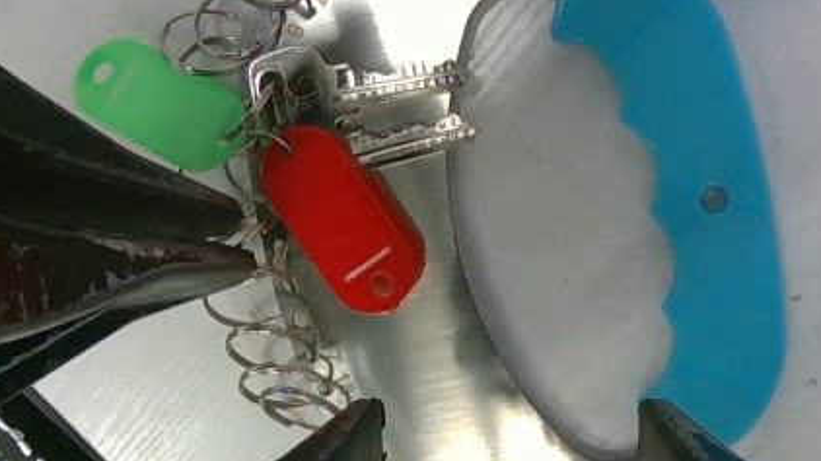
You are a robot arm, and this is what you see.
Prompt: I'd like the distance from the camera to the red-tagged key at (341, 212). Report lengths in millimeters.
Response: 179 millimeters

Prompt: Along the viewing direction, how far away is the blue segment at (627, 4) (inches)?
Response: 6.5 inches

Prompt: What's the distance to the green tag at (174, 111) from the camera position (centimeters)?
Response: 17.8 centimeters

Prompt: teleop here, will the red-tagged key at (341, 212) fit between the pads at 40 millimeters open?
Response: yes

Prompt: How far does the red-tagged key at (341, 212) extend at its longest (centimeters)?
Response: 4.8 centimeters

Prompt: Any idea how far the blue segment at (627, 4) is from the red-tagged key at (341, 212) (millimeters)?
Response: 80 millimeters

